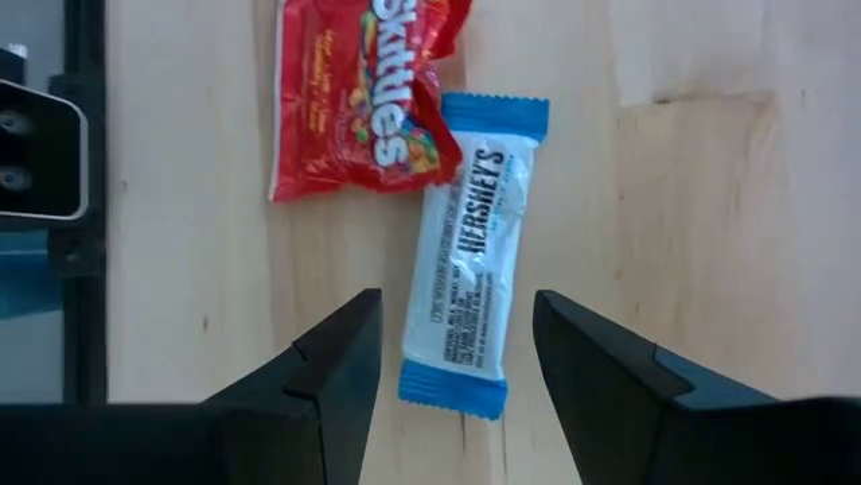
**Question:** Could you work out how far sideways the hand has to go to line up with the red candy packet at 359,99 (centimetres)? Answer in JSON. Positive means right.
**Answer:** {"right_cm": -3.2}

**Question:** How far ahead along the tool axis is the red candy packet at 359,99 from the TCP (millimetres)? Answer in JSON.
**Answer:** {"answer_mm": 45}

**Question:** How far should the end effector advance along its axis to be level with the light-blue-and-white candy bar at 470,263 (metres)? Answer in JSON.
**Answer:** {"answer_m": 0.021}

